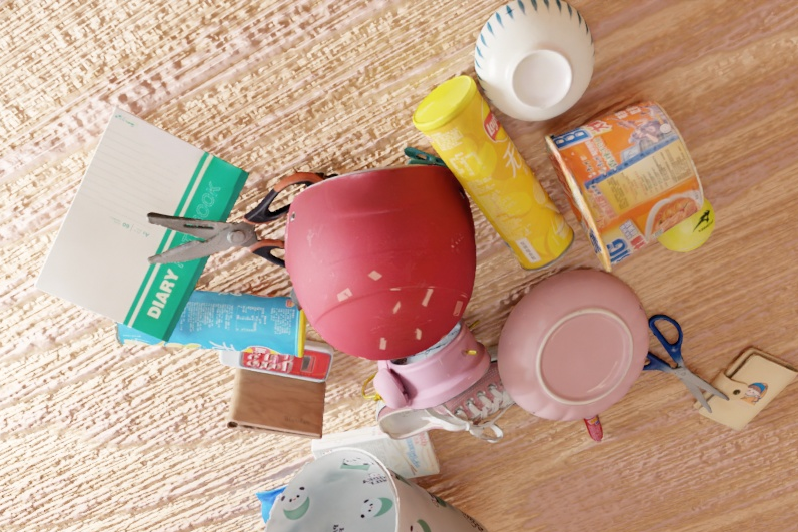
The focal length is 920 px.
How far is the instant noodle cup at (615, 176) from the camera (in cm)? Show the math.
Opposite edges: (601, 117), (657, 241)
True span ≈ 13.7 cm
Span in pixels = √((657 - 601)² + (241 - 117)²) = 136 px
Depth = focal length · true span / span in pixels = 920 · 13.7 / 136 = 92.7 cm
